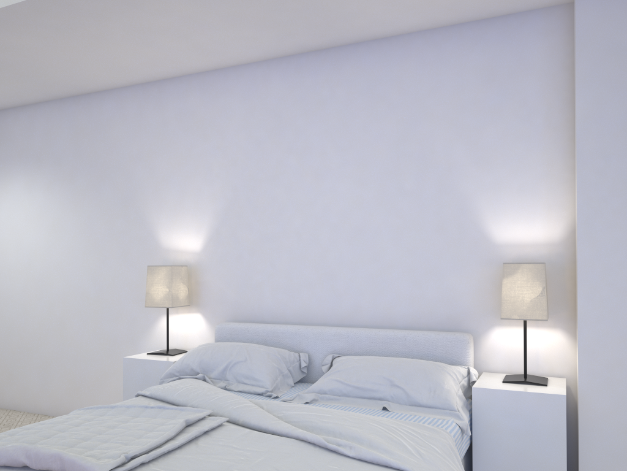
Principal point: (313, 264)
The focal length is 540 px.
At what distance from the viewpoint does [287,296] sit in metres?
3.42

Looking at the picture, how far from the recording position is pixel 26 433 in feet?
6.72

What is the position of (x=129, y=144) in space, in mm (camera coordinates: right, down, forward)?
(-1346, -879, 3968)

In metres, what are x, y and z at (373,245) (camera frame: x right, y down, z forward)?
(0.35, -0.11, 3.18)

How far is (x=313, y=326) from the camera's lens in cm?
321

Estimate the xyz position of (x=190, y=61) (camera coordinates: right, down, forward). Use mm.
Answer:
(-796, -1314, 3515)

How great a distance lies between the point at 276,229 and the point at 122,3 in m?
1.50

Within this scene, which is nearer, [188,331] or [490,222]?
[490,222]

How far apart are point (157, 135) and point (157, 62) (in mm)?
523

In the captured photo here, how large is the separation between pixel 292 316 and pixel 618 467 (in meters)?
1.88

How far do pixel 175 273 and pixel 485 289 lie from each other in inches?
75.8

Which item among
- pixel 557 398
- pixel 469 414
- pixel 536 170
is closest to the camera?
pixel 557 398

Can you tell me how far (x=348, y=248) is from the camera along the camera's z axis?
128 inches

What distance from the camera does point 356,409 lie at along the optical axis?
8.26ft

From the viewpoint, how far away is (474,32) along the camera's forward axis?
295 centimetres

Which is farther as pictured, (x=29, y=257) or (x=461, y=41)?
(x=29, y=257)

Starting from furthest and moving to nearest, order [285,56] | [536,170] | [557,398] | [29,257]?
[29,257]
[285,56]
[536,170]
[557,398]

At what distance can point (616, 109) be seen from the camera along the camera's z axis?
2400mm

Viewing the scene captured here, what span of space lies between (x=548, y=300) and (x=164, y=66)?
2782mm

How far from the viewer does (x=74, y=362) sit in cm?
419

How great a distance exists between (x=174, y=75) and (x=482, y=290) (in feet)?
8.25

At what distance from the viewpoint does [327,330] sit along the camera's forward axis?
3126 millimetres

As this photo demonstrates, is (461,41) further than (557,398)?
Yes
